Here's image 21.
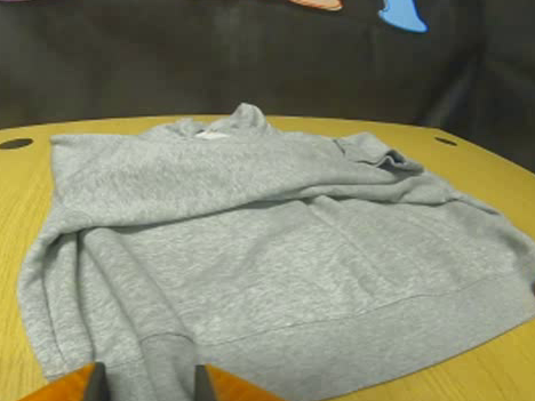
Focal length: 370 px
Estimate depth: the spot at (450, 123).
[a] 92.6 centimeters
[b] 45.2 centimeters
a

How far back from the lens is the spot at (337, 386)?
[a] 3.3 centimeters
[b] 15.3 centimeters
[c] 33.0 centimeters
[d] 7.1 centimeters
b

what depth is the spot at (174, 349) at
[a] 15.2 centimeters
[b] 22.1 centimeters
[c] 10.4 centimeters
a

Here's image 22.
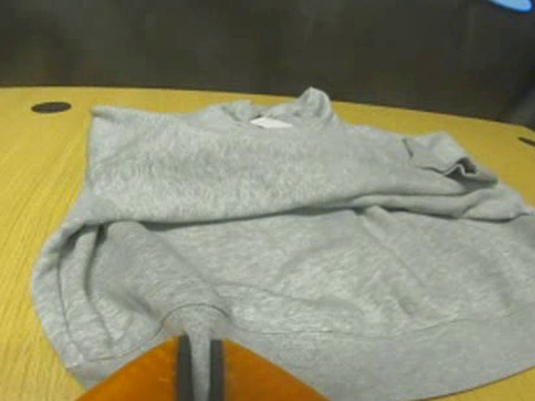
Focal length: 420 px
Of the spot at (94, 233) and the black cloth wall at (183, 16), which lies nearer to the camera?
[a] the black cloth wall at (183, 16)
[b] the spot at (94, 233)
b

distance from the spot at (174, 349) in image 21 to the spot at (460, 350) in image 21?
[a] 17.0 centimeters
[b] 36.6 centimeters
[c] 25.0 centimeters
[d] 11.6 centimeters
a

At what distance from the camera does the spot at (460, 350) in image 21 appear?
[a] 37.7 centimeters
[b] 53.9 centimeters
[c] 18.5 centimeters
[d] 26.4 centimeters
c

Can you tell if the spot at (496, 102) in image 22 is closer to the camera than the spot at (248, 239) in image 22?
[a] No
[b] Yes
a

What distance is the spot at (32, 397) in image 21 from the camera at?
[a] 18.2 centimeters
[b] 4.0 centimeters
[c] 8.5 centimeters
c

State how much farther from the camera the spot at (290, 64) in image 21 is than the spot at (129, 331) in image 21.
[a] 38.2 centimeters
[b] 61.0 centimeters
b

